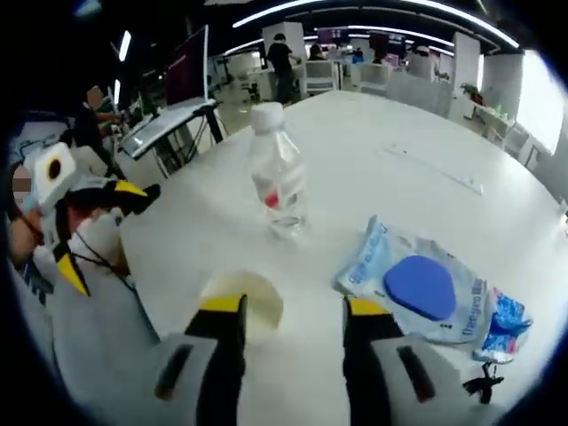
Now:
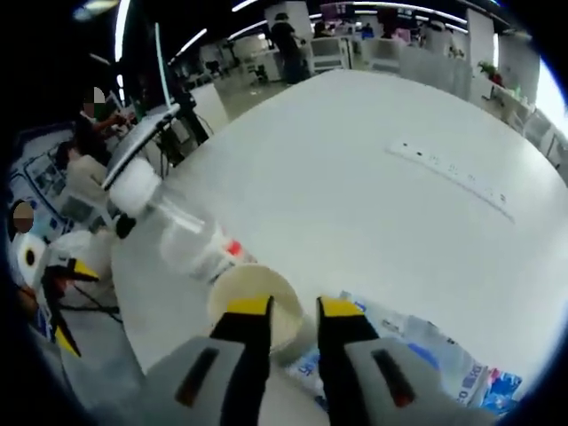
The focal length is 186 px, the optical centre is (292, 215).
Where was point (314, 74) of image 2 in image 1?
[307, 94]
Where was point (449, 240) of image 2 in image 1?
[434, 202]
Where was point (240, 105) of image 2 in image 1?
[236, 118]
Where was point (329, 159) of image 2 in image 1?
[342, 153]
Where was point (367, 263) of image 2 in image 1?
[382, 212]
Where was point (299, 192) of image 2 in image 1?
[324, 172]
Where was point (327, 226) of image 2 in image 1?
[349, 192]
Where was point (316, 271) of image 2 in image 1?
[348, 218]
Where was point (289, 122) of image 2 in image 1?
[304, 129]
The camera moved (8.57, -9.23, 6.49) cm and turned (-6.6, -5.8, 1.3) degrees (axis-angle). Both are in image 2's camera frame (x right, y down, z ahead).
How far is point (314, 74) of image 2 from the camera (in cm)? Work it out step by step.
Match in image 1: (307, 94)
Lens distortion: too large to triangulate
Estimated depth ≈ 210.0 cm
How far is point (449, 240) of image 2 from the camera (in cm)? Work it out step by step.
Match in image 1: (434, 202)
Lens distortion: too large to triangulate
Estimated depth ≈ 17.5 cm
